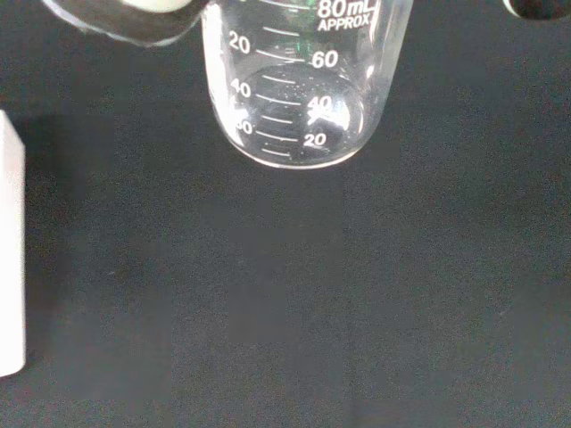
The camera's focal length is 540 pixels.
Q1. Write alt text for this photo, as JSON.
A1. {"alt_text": "A clear container with white measuring marks over a dark surface, with a white object at the left edge."}

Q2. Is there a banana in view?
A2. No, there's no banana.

Q3. Is the point at (x=261, y=174) less than 0.2 m from the camera? True or false?
A3. False.

Q4. Distance of the white strip at (x=10, y=242) from the lens, in meters? Digits only.
A4. 0.424

Q5. Not the pixel distance, the real one: how far is the white strip at (x=10, y=242) from the point at (x=91, y=95), in meters? Digits only.
A5. 0.172

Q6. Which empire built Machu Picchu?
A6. Machu Picchu was built by the Inca Empire.

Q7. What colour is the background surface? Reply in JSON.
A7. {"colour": "black"}

